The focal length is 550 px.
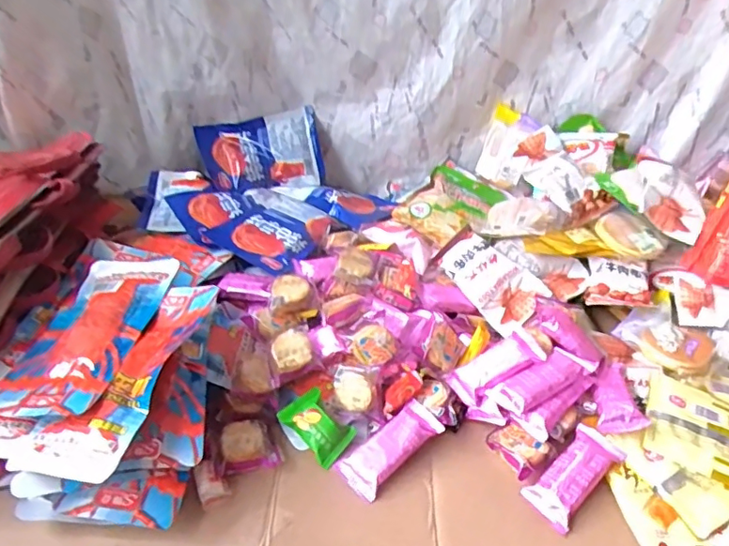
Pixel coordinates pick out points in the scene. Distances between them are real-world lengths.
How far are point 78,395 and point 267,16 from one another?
51.6cm

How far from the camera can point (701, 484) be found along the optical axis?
1.564 ft

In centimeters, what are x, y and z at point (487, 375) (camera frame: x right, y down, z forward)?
(11.9, 10.0, 52.9)

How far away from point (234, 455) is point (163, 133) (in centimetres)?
50.3

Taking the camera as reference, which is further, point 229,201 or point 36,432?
point 229,201

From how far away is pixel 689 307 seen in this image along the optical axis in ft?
2.060

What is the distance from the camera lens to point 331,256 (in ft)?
2.113

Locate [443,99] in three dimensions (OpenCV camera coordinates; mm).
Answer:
(110, -240, 756)

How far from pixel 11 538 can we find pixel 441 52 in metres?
0.702

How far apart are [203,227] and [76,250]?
14.2 centimetres

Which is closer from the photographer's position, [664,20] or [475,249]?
[475,249]

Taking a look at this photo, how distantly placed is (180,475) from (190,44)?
1.775ft

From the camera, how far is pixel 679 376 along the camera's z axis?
22.62 inches

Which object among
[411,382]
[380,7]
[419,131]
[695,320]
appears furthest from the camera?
[419,131]

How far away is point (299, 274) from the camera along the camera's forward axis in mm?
625

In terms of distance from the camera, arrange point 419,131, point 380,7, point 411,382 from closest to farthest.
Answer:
1. point 411,382
2. point 380,7
3. point 419,131

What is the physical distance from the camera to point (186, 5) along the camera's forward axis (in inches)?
26.96

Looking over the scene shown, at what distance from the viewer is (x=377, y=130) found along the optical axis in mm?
792

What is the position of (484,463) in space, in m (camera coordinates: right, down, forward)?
(0.111, 0.177, 0.505)

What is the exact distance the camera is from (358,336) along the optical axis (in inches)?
21.19

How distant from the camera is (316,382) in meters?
0.558

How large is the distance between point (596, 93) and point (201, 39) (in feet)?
1.770

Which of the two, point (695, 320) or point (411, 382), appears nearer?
point (411, 382)
